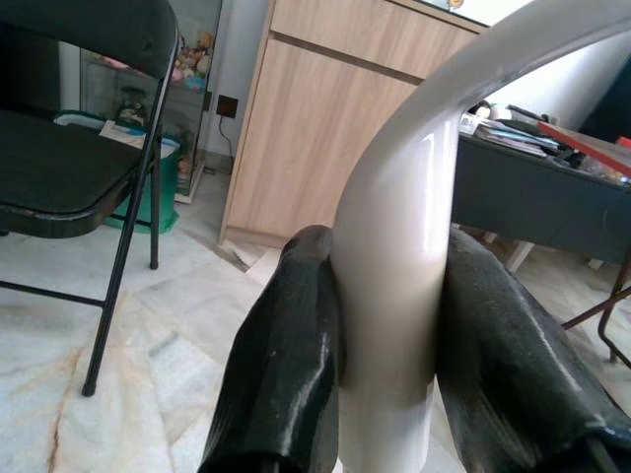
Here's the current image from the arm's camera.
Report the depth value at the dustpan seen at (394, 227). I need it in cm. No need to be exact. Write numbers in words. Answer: Six centimetres
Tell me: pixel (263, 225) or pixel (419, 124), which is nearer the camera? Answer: Pixel (419, 124)
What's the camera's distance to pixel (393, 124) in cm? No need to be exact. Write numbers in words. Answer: Six centimetres
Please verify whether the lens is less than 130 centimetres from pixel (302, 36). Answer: Yes
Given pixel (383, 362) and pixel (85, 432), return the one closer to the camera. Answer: Pixel (383, 362)
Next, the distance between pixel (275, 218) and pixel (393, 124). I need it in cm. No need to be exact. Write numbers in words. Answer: One hundred twenty centimetres
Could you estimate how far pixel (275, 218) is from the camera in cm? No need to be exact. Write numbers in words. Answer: One hundred twenty-five centimetres
